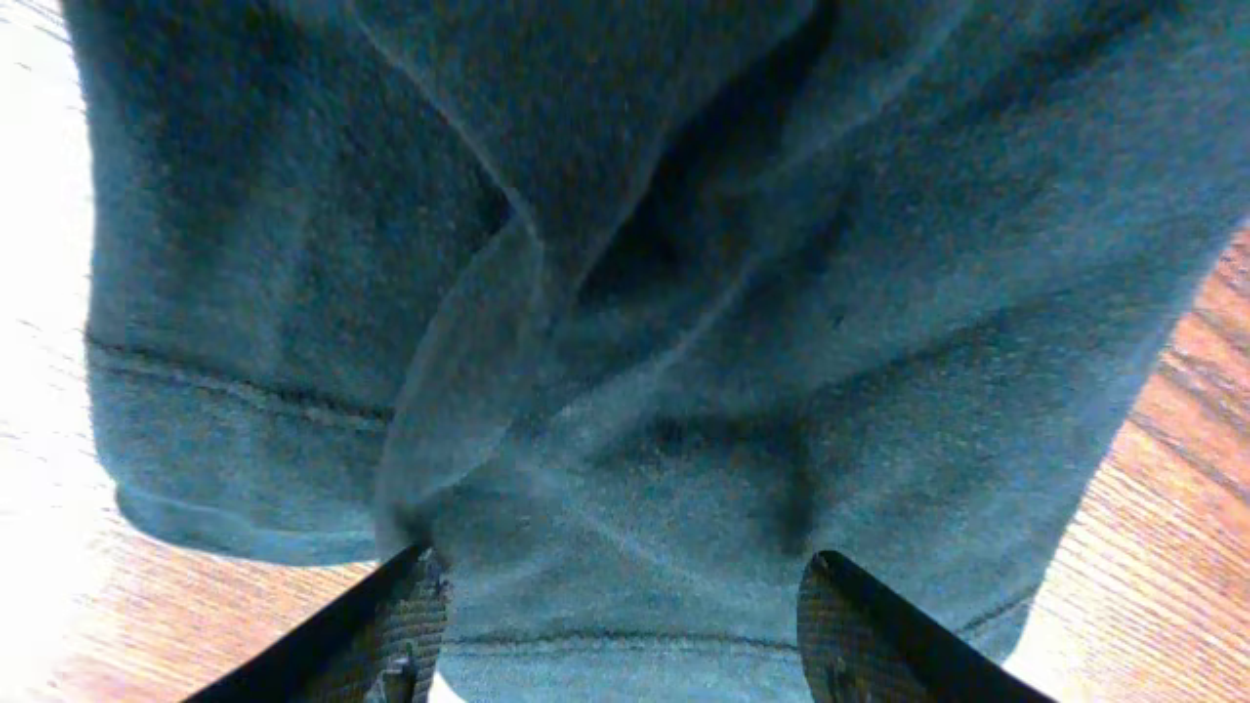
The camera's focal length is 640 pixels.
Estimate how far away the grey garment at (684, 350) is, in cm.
10.1
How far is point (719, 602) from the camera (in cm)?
12.0
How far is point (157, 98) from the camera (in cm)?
8.6
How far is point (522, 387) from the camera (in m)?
0.097
